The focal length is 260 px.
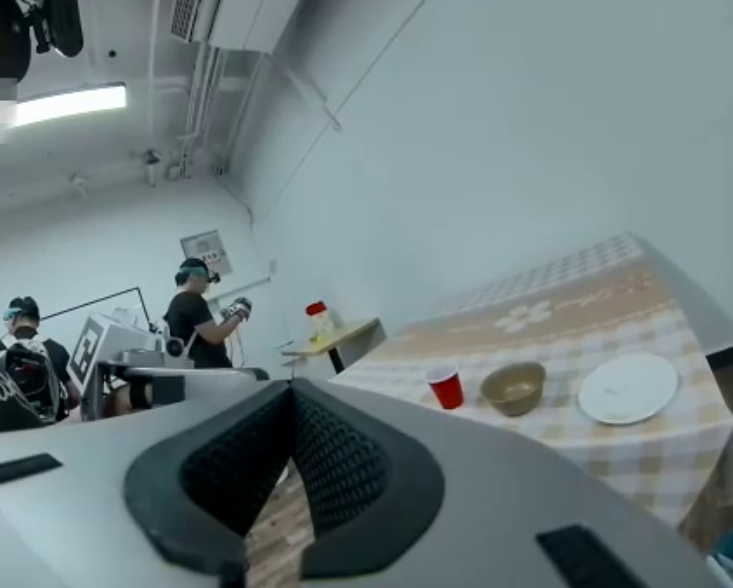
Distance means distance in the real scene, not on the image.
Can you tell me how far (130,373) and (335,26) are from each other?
2.069 meters

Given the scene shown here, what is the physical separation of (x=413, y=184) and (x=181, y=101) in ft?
7.108

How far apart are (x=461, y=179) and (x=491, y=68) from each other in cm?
54.4

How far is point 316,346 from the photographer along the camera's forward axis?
191.6 centimetres

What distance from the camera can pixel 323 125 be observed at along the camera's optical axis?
162.3 centimetres

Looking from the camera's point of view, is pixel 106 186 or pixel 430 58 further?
pixel 106 186

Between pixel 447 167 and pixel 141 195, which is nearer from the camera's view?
pixel 447 167

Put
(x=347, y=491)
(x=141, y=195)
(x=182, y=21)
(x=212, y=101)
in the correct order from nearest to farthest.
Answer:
(x=347, y=491) < (x=182, y=21) < (x=212, y=101) < (x=141, y=195)

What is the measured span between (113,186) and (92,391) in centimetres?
326.2

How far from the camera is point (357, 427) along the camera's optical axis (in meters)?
0.078

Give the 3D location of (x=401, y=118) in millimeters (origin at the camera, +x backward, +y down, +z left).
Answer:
(-1297, -954, -240)

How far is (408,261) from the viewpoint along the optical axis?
1672 millimetres

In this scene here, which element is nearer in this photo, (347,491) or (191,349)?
(347,491)

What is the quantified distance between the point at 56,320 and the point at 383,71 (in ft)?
10.978

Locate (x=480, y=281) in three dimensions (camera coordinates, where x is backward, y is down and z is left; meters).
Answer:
(-1.418, -0.053, -0.610)

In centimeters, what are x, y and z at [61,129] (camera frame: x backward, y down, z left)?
(-93.2, -131.3, 244.2)

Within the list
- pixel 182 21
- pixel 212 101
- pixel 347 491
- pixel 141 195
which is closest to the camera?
pixel 347 491

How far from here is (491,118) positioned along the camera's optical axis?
1.047m

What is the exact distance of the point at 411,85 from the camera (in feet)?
3.854

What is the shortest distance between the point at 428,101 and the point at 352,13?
0.804 meters

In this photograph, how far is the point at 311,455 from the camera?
0.312ft

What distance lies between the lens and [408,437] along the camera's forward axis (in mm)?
75

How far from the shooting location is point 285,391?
0.100 m
